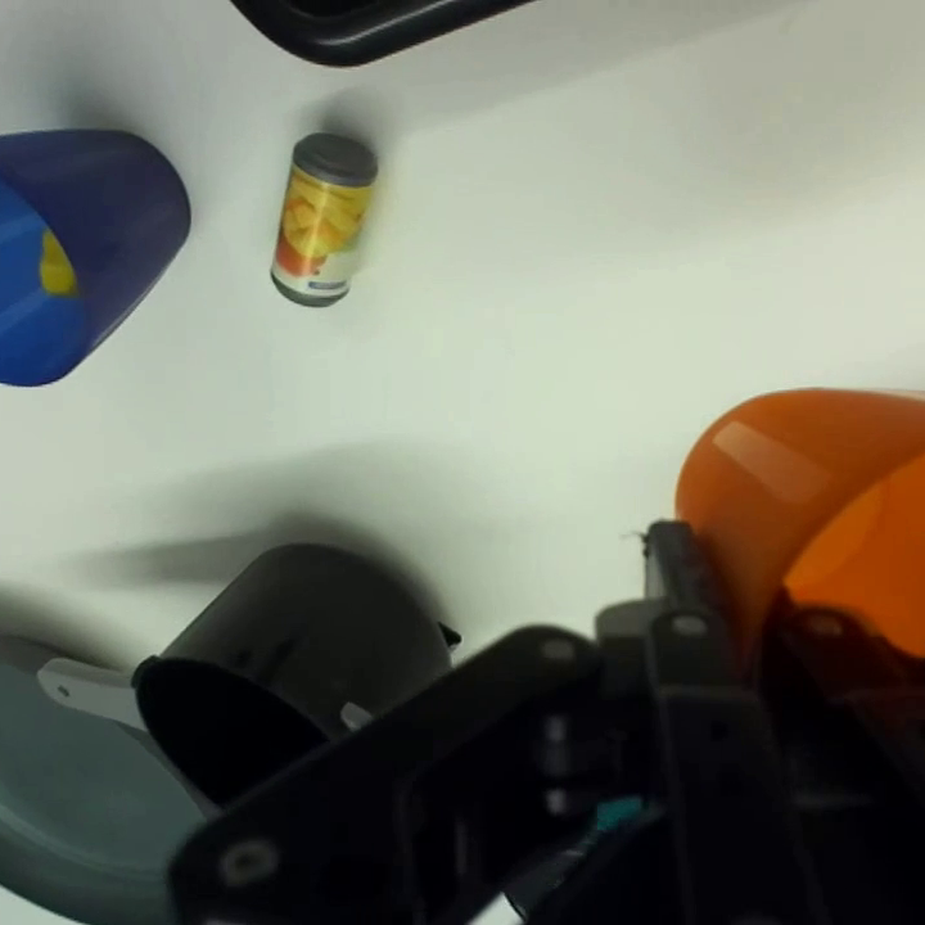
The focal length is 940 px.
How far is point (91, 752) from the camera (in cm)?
56.8
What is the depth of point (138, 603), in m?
0.483
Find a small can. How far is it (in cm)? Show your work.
Location: (335, 162)
Endpoints: (308, 305), (340, 136)
Size in the image = √((340 - 308)² + (305 - 136)²) = 172 px
Physical size ≈ 5.6 cm
Depth = focal length · physical size / size in the image = 940 · 5.6 / 172 = 30.6 cm
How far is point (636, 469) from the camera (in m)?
0.355
